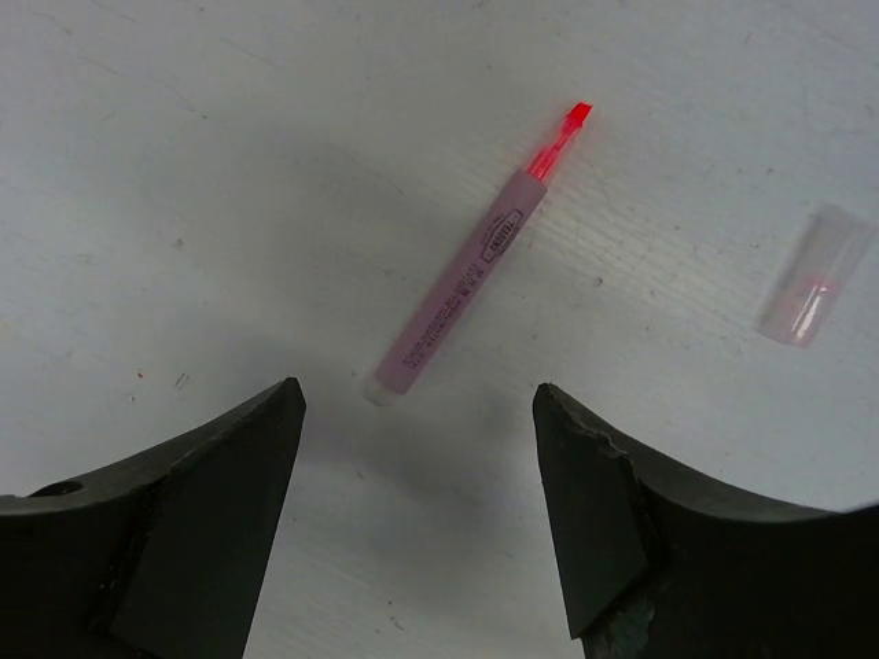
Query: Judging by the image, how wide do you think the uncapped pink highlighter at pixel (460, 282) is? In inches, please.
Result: 0.4 inches
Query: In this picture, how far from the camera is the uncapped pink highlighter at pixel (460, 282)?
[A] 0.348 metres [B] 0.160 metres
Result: [B]
